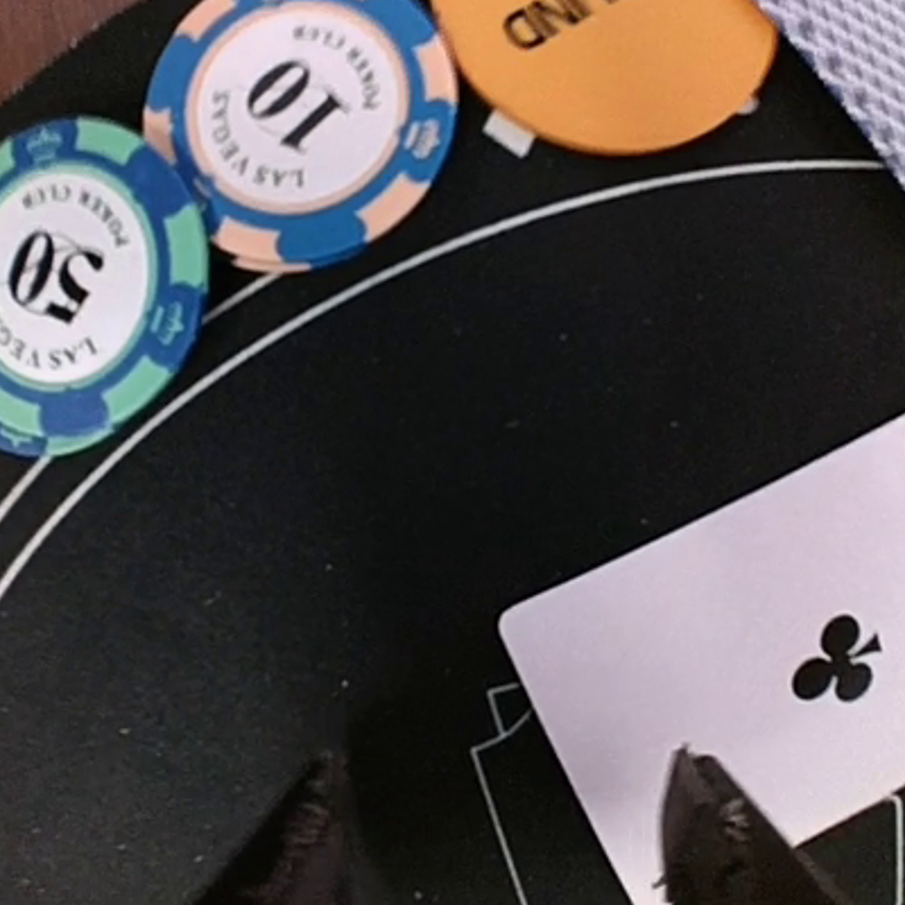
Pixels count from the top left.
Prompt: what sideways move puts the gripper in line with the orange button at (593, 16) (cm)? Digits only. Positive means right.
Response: 1.0

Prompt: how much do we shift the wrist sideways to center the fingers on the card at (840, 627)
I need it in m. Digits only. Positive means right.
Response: 0.049

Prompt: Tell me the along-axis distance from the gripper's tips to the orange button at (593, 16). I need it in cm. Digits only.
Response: 4.2

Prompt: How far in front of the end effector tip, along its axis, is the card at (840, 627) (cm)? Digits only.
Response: 1.8

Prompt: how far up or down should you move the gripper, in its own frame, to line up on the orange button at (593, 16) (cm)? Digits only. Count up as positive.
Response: 9.4

